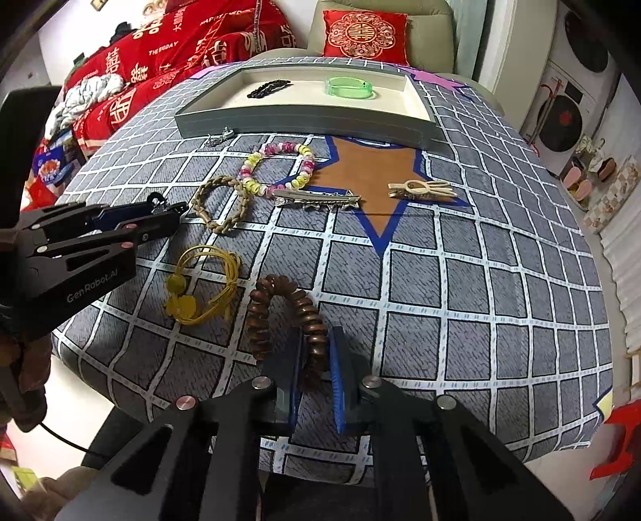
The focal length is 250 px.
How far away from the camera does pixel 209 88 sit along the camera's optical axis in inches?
10.32

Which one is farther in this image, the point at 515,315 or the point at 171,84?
the point at 171,84

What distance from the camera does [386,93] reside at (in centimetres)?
30.2

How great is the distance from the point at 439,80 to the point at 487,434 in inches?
26.72

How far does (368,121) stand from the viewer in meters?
0.205

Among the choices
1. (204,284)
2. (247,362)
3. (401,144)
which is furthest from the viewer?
(401,144)

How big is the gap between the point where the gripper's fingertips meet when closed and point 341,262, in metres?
0.052

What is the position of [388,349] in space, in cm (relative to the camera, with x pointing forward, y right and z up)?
(12.7, 4.1, -4.2)

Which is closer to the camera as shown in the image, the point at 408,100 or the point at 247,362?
the point at 247,362

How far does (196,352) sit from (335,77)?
1.347 ft

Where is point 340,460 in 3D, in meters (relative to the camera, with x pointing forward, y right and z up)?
(0.095, 0.013, -0.091)

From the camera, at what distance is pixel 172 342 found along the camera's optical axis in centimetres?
12.9

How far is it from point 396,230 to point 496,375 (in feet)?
0.400

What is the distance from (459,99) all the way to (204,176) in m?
0.497

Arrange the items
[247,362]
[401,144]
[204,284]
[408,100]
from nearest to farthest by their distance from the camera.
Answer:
[247,362], [204,284], [401,144], [408,100]

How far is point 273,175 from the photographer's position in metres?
0.197

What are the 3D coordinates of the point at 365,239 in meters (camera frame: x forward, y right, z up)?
(0.162, 0.034, 0.023)

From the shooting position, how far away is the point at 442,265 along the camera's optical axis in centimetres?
15.1

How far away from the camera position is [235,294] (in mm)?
144

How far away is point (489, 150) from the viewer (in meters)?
0.237

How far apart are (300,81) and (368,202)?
0.320 m

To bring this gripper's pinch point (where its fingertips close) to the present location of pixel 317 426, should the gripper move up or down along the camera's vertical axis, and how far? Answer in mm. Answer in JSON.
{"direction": "down", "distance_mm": 40}

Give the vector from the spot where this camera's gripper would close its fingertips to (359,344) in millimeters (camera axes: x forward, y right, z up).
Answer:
(0, 24, -2)

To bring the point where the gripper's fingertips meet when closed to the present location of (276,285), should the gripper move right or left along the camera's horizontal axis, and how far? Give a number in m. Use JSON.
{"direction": "left", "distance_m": 0.021}

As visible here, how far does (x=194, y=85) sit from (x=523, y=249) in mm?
649

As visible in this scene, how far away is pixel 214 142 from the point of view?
22.8 centimetres

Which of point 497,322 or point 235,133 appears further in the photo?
point 235,133
